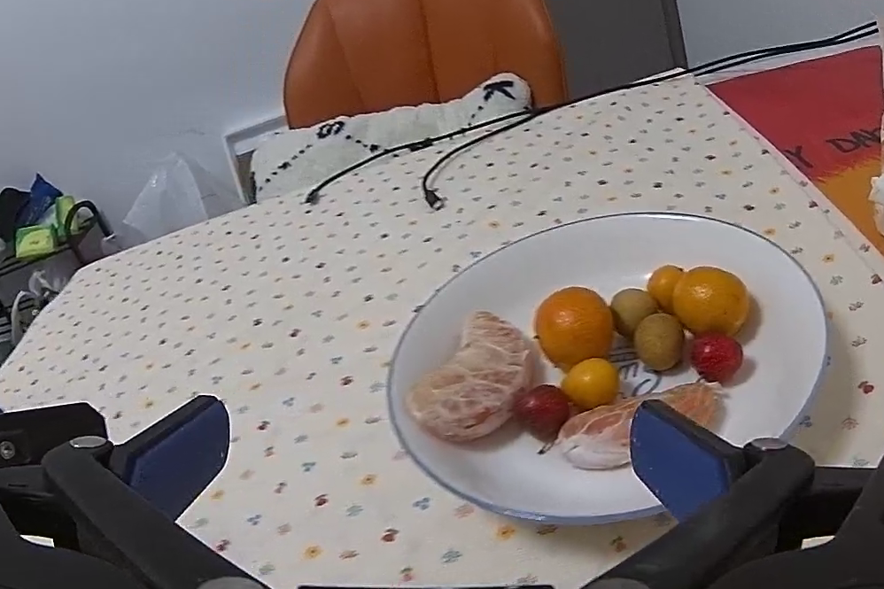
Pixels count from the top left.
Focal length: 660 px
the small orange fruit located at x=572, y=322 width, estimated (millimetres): 38
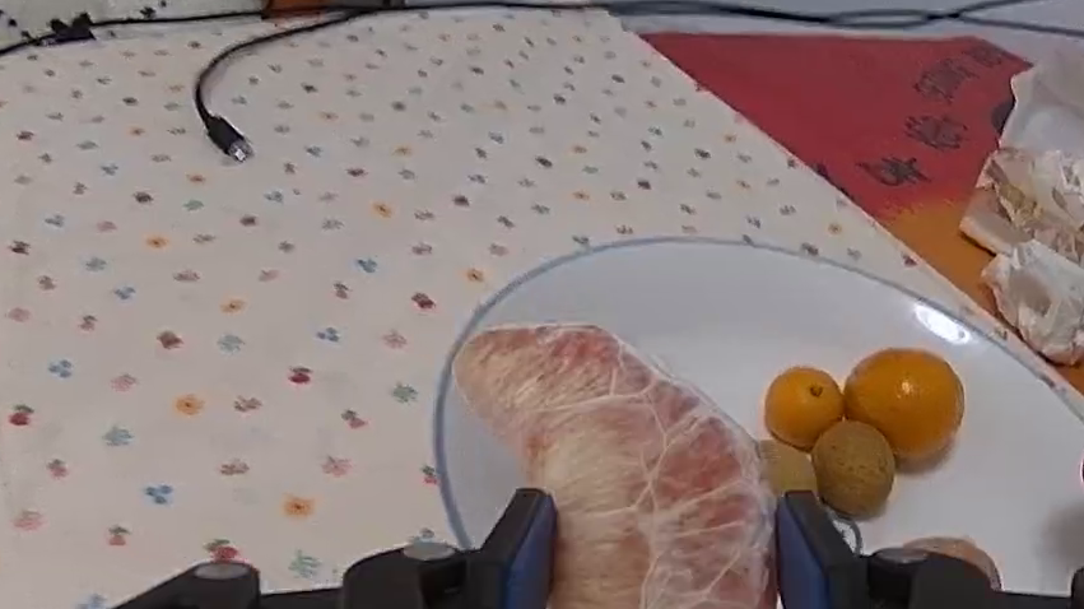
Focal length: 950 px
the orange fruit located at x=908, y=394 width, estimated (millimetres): 37
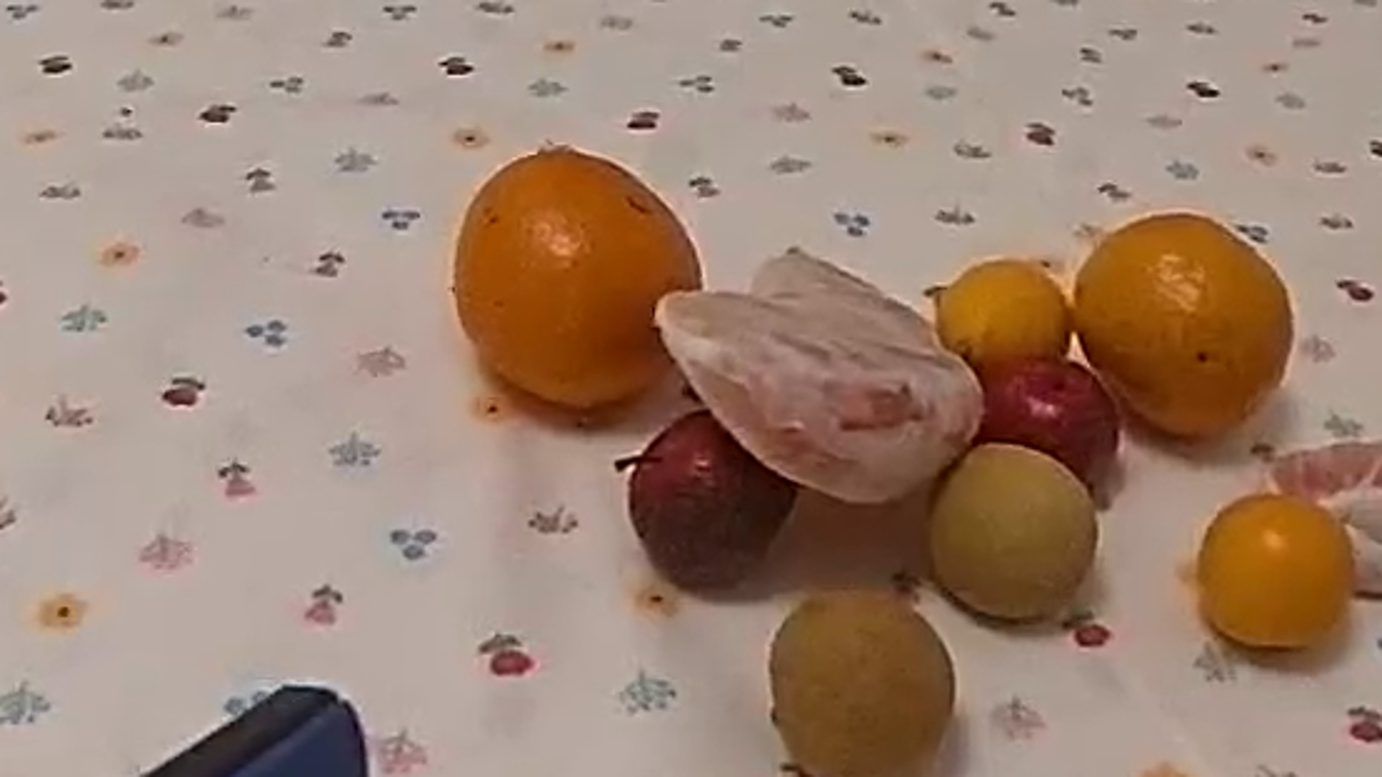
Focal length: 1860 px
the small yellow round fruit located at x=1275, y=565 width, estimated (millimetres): 24
